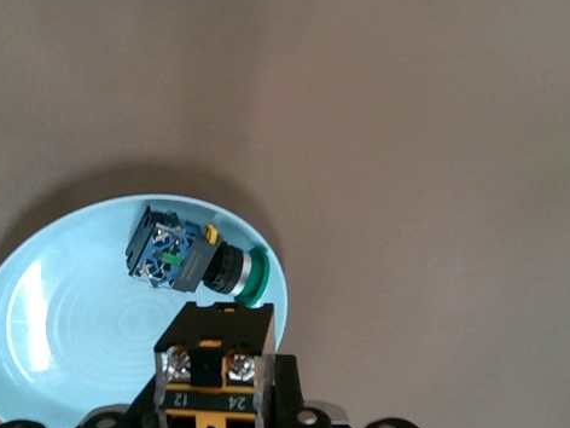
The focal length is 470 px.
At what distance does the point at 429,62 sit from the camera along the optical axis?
30.3cm

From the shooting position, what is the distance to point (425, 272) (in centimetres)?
38.0

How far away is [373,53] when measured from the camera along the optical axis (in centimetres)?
28.4

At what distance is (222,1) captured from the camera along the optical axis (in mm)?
237

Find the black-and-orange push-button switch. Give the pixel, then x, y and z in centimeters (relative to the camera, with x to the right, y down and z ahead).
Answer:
[211,387], at (-1.9, 4.5, 12.0)

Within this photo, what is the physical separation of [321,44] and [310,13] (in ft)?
0.059

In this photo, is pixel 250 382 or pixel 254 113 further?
pixel 254 113

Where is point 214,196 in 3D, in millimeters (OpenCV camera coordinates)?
(-43, -11, 280)

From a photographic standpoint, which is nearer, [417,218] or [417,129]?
[417,129]

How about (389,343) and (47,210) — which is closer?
(47,210)

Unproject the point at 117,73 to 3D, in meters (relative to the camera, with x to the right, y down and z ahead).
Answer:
(-0.085, -0.071, 0.231)

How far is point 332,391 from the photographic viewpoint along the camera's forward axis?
15.49 inches

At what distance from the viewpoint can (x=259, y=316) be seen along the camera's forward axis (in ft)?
0.474

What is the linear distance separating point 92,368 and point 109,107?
16.6 centimetres

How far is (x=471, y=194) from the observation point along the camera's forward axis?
0.365 m

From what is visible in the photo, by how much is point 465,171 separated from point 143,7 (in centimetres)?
25.0

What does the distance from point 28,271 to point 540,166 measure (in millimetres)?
377

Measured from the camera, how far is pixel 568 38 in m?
0.341
